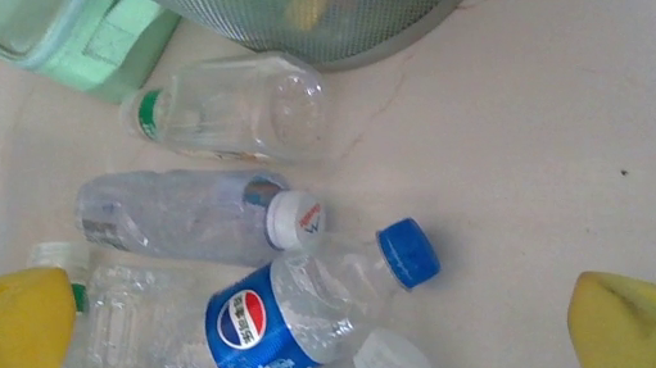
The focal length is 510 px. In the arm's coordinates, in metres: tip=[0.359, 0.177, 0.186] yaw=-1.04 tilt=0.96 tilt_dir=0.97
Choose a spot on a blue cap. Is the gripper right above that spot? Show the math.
Blue cap: pixel (407, 249)
Spot straight below the gripper: (513, 304)
Gap right in the image ≈ -0.037 m
Gap up in the image ≈ 0.024 m
Image right, in the arm's axes = (cos(yaw), sin(yaw)) = (cos(-1.04), sin(-1.04)) = (0.506, -0.862)
Image up, in the arm's axes = (-sin(yaw), cos(yaw)) = (0.862, 0.506)
Move = gap right · image right + gap up · image up = -0.037 · (0.506, -0.862) + 0.024 · (0.862, 0.506) = (0.002, 0.044) m
New position = tip + move = (0.359, 0.177) + (0.002, 0.044) = (0.361, 0.221) m
Distance to move = √(0.002² + 0.044²) = 0.044 m
Lined up (within 0.02 m)? 0.044 ≥ 0.02, so no
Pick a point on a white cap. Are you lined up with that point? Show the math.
White cap: pixel (389, 362)
Spot straight below the gripper: (513, 304)
Gap right in the image ≈ -0.045 m
Gap up in the image ≈ -0.023 m
Image right, in the arm's axes = (cos(yaw), sin(yaw)) = (cos(-1.04), sin(-1.04)) = (0.506, -0.862)
Image up, in the arm's axes = (-sin(yaw), cos(yaw)) = (0.862, 0.506)
Move = gap right · image right + gap up · image up = -0.045 · (0.506, -0.862) + (-0.023) · (0.862, 0.506) = (-0.043, 0.027) m
New position = tip + move = (0.359, 0.177) + (-0.043, 0.027) = (0.316, 0.204) m
Distance to move = √((-0.043)² + 0.027²) = 0.051 m
Lined up (within 0.02 m)? 0.051 ≥ 0.02, so no
